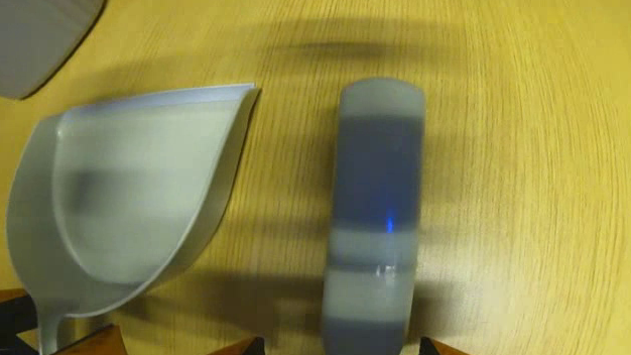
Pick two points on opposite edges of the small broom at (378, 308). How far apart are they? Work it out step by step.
Physical span ≈ 4.0 cm
Edges: (321, 303), (411, 311)
Apparent span = √((411 − 321)² + (311 − 303)²) = 90 px
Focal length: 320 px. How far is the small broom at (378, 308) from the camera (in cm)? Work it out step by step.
Depth = focal length × physical span / apparent span = 320 × 4.0 / 90 = 14.2 cm
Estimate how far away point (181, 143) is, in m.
0.189
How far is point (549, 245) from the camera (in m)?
0.161
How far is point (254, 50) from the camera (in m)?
0.191
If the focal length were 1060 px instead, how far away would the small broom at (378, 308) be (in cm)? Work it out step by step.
Depth = focal length × physical span / apparent span = 1060 × 4.0 / 90 = 47.1 cm
